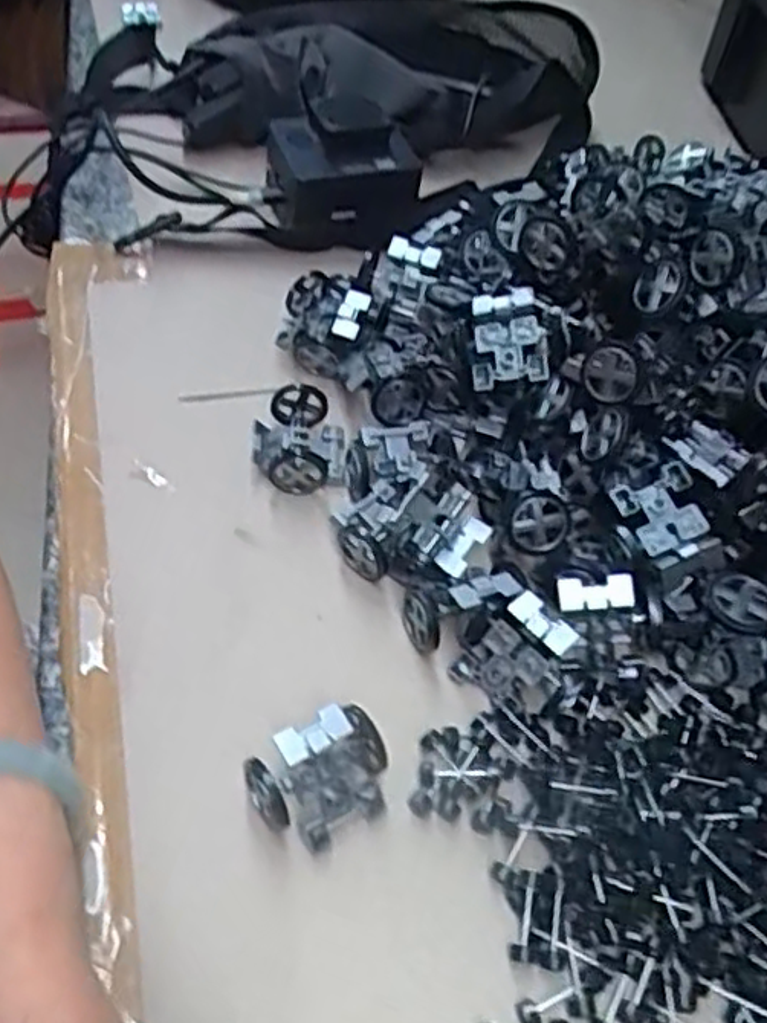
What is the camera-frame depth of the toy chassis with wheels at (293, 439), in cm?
44.2
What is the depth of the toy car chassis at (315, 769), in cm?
33.3
